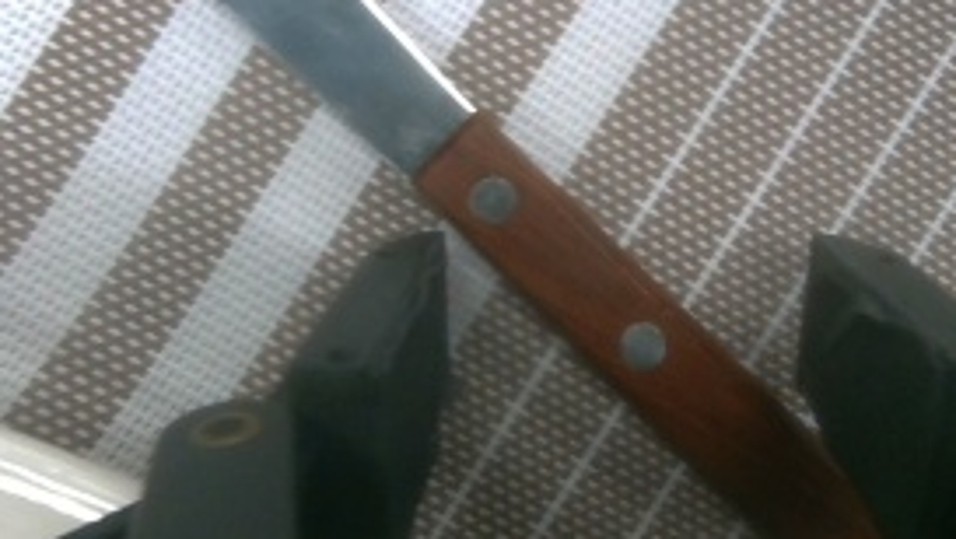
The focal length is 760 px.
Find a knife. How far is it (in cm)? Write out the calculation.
Location: (586, 292)
Edge pixels: (474, 247), (545, 174)
Apparent size = √((545 - 474)² + (247 - 174)²) = 102 px
Actual size ≈ 1.4 cm
Depth = focal length · actual size / apparent size = 760 · 1.4 / 102 = 10.4 cm
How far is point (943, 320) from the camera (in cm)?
7.3
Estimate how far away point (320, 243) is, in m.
0.112
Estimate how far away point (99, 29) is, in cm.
10.6
